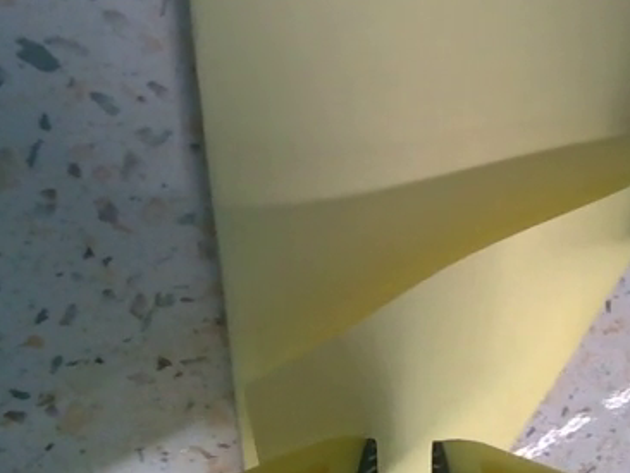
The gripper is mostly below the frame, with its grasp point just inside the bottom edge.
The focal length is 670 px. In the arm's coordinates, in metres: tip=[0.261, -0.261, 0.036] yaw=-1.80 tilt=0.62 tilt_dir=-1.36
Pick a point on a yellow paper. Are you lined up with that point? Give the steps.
Yellow paper: at (458, 11)
Where the gripper would land, going straight down: (326, 399)
Offset right in the image ≈ 0.025 m
Offset up in the image ≈ 0.064 m
Image right, in the arm's axes = (cos(yaw), sin(yaw)) = (cos(-1.80), sin(-1.80)) = (-0.227, -0.974)
Image up, in the arm's axes = (-sin(yaw), cos(yaw)) = (0.974, -0.227)
Move = offset right * image right + offset up * image up = 0.025 * (-0.227, -0.974) + 0.064 * (0.974, -0.227) = (0.057, -0.039) m
Goal = tip + move = (0.261, -0.261) + (0.057, -0.039) = (0.318, -0.300) m
Length of the move = sqrt(0.057^2 + (-0.039)^2) = 0.069 m
Lined up (within 0.02 m)? 0.069 >= 0.02, so no
